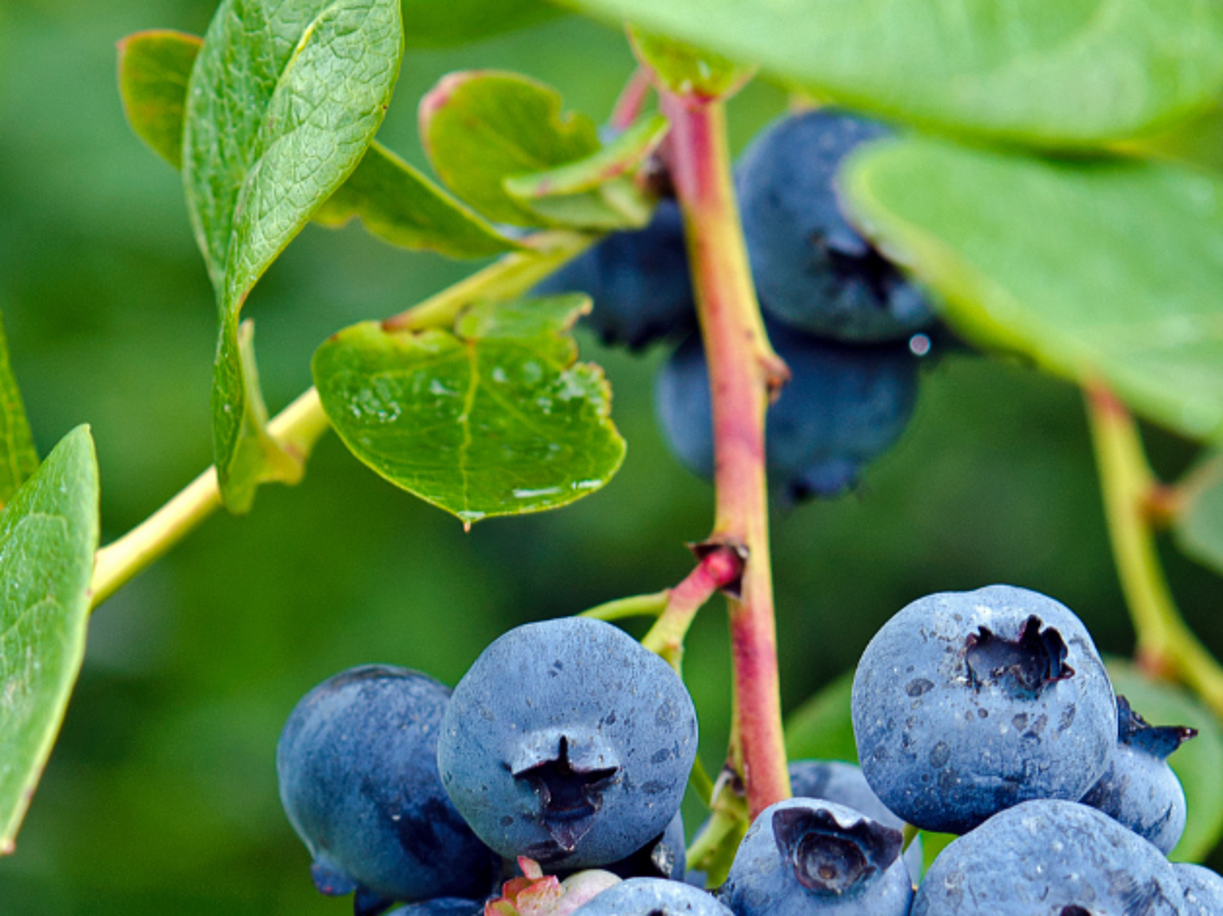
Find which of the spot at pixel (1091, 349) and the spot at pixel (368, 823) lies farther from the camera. the spot at pixel (368, 823)
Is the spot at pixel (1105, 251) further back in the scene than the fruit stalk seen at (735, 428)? no
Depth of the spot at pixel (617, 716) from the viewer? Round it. around 17 cm
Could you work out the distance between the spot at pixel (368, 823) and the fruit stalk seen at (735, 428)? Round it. around 3 cm
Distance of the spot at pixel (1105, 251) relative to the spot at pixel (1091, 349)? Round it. around 1 cm
